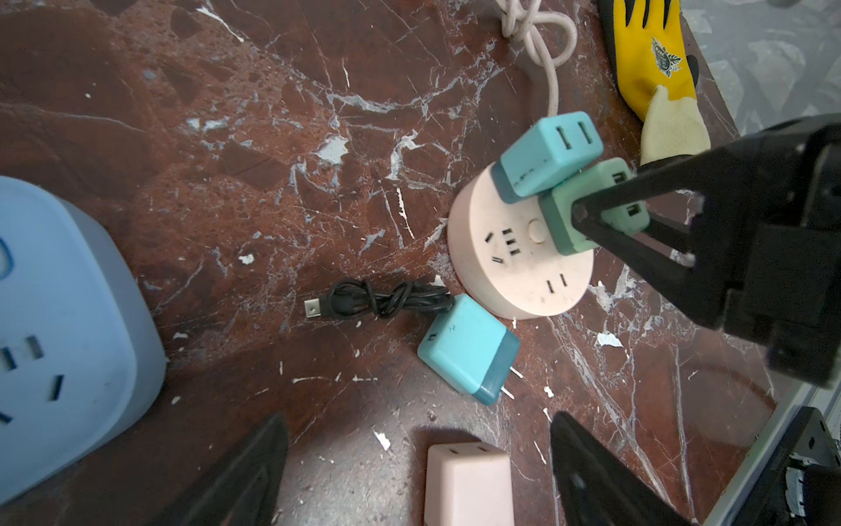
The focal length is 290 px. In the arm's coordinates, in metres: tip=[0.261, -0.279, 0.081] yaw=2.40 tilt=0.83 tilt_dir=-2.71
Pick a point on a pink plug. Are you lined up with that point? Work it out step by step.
Pink plug: at (468, 482)
Spot straight below the gripper: (366, 398)
Offset right in the image ≈ 0.045 m
Offset up in the image ≈ -0.035 m
Image right, in the arm's axes = (cos(yaw), sin(yaw)) = (cos(2.40), sin(2.40)) = (-0.737, 0.675)
Image up, in the arm's axes = (-sin(yaw), cos(yaw)) = (-0.675, -0.737)
Move = offset right × image right + offset up × image up = 0.045 × (-0.737, 0.675) + (-0.035) × (-0.675, -0.737) = (-0.010, 0.056) m
Target = tip + move = (0.261, -0.279) + (-0.010, 0.056) = (0.251, -0.223) m
Length of the move = √((-0.010)² + 0.056²) = 0.057 m
Lined up (within 0.02 m)? 0.057 ≥ 0.02, so no
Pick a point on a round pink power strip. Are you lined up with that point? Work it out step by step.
Round pink power strip: at (523, 268)
Spot straight below the gripper: (366, 398)
Offset right in the image ≈ 0.088 m
Offset up in the image ≈ 0.068 m
Image right, in the arm's axes = (cos(yaw), sin(yaw)) = (cos(2.40), sin(2.40)) = (-0.737, 0.675)
Image up, in the arm's axes = (-sin(yaw), cos(yaw)) = (-0.675, -0.737)
Move = offset right × image right + offset up × image up = 0.088 × (-0.737, 0.675) + 0.068 × (-0.675, -0.737) = (-0.111, 0.009) m
Target = tip + move = (0.261, -0.279) + (-0.111, 0.009) = (0.150, -0.270) m
Length of the move = √((-0.111)² + 0.009²) = 0.111 m
Lined up (within 0.02 m)? 0.111 ≥ 0.02, so no
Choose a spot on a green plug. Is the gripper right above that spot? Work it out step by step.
Green plug: at (561, 211)
Spot straight below the gripper: (366, 398)
Offset right in the image ≈ 0.104 m
Offset up in the image ≈ 0.098 m
Image right, in the arm's axes = (cos(yaw), sin(yaw)) = (cos(2.40), sin(2.40)) = (-0.737, 0.675)
Image up, in the arm's axes = (-sin(yaw), cos(yaw)) = (-0.675, -0.737)
Move = offset right × image right + offset up × image up = 0.104 × (-0.737, 0.675) + 0.098 × (-0.675, -0.737) = (-0.143, -0.002) m
Target = tip + move = (0.261, -0.279) + (-0.143, -0.002) = (0.118, -0.281) m
Length of the move = √((-0.143)² + (-0.002)²) = 0.143 m
Lined up (within 0.02 m)? 0.143 ≥ 0.02, so no
